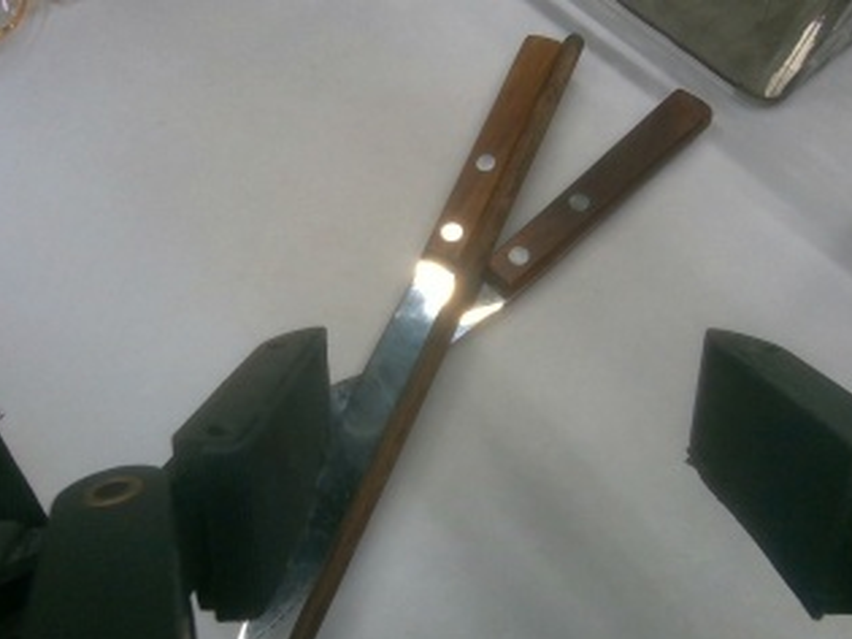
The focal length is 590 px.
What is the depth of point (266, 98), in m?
0.207
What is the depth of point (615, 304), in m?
0.175
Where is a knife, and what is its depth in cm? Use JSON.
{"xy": [664, 131], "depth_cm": 18.9}
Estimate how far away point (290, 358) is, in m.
0.087
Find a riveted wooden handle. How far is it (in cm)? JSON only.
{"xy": [528, 253], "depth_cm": 17.1}
